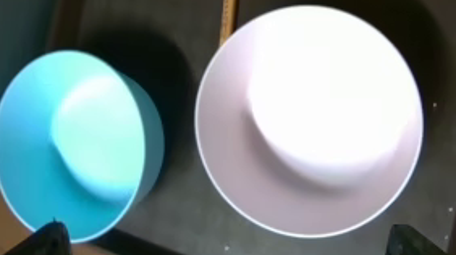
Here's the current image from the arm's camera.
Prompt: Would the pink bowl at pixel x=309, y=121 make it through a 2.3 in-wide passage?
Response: no

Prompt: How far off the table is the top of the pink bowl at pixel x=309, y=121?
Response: 1.7 in

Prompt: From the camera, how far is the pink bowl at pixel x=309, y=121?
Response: 12.2 in

